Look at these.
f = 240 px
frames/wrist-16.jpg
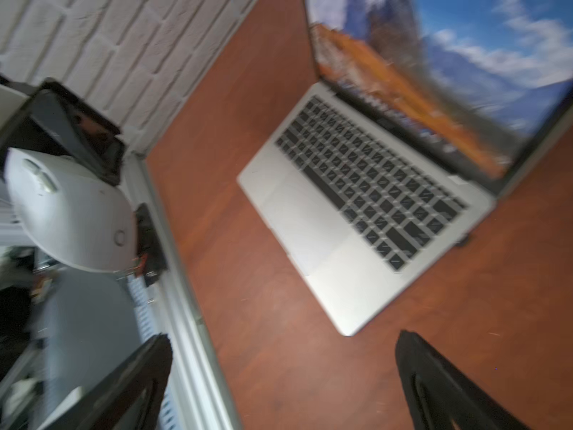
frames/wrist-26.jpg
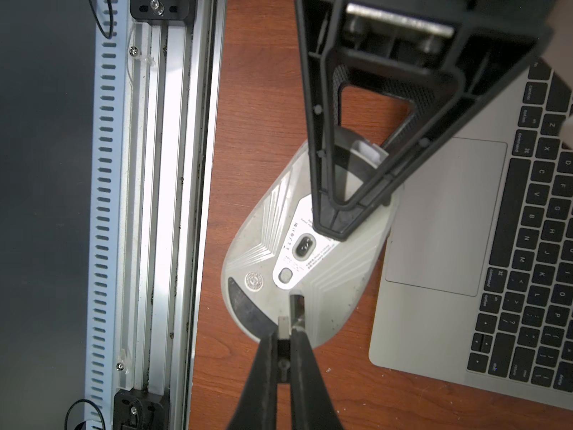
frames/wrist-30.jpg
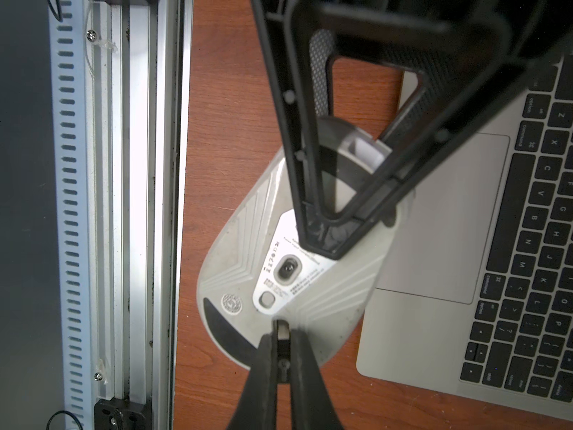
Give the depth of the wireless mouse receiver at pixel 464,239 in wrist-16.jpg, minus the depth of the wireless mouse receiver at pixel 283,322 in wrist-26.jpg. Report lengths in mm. 157 mm
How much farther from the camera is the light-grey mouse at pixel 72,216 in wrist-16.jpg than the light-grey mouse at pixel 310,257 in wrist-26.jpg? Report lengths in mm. 52 mm
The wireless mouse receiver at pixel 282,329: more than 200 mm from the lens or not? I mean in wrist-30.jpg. no
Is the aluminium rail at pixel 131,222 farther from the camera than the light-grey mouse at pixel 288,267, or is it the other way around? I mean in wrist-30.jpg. the aluminium rail
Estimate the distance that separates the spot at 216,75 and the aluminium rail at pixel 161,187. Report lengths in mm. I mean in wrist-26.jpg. 130 mm
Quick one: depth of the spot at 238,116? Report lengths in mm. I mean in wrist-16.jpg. 494 mm
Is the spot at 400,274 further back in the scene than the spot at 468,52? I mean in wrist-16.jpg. yes
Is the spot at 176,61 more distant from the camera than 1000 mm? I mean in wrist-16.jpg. no
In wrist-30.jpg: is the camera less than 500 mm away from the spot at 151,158 yes
